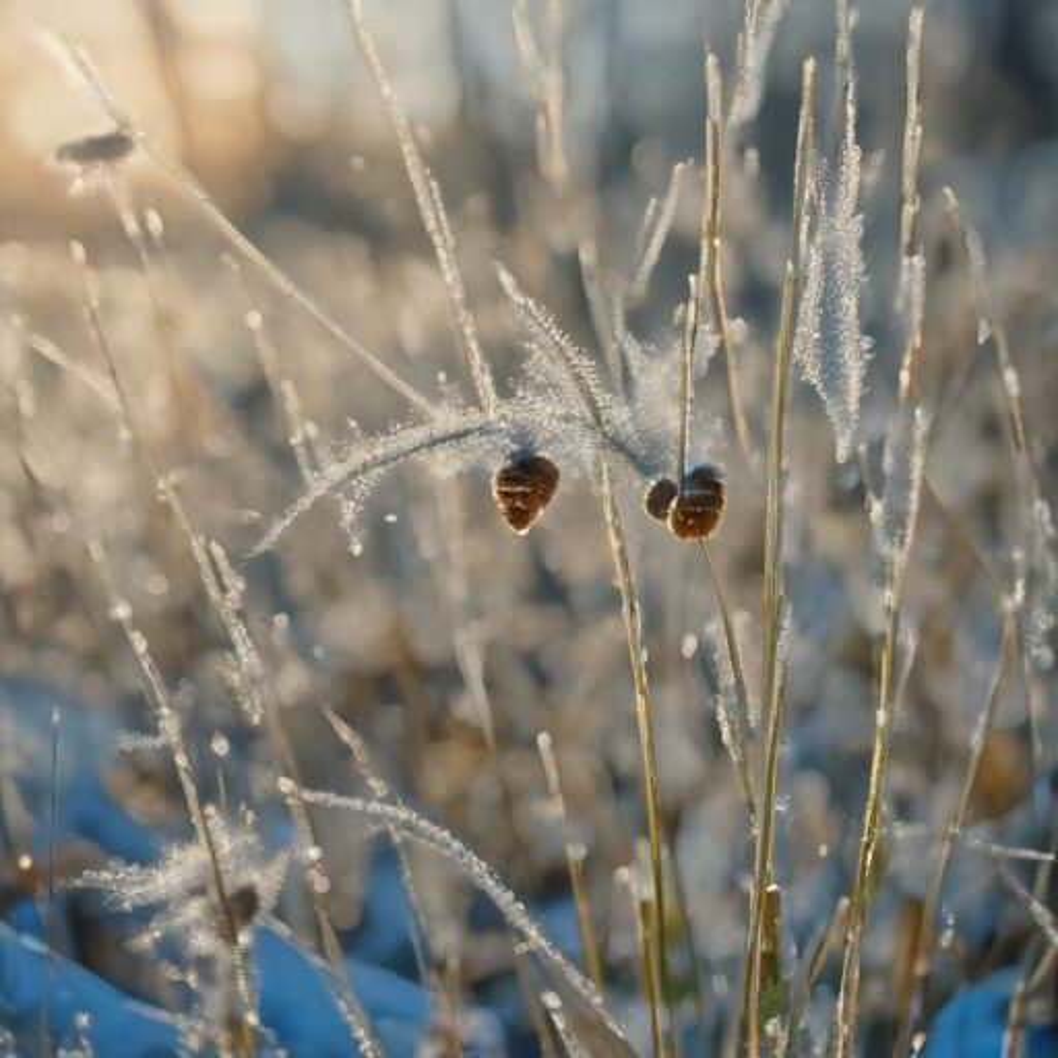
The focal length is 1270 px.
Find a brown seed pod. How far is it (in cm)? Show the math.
Pixel: (525, 490)
Opposite edges: (509, 523), (540, 455)
Apparent size = sqrt((540 - 509)**2 + (523 - 455)**2) = 75 px
Physical size ~ 1.2 cm
Depth = focal length * physical size / apparent size = 1270 * 1.2 / 75 = 20.3 cm
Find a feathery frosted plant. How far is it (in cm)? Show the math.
Pixel: (199, 912)
Opposite edges: (189, 1044), (209, 806)
Apparent size = sqrt((209 - 189)**2 + (1044 - 806)**2) = 239 px
Physical size ~ 4.5 cm
Depth = focal length * physical size / apparent size = 1270 * 4.5 / 239 = 23.9 cm
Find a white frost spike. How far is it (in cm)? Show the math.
Pixel: (478, 877)
Opposite edges: (308, 790), (623, 1030)
Apparent size = sqrt((623 - 308)**2 + (1030 - 790)**2) = 396 px
Physical size ~ 6.4 cm
Depth = focal length * physical size / apparent size = 1270 * 6.4 / 396 = 20.5 cm
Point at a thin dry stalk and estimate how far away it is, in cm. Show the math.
Pixel: (885, 530)
Opposite edges: (852, 1050), (918, 17)
Apparent size = sqrt((918 - 852)**2 + (1050 - 17)**2) = 1035 px
Physical size ~ 17.0 cm
Depth = focal length * physical size / apparent size = 1270 * 17.0 / 1035 = 20.9 cm
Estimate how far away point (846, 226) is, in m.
0.194
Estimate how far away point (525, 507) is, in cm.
19.6
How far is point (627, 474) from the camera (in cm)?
20.2
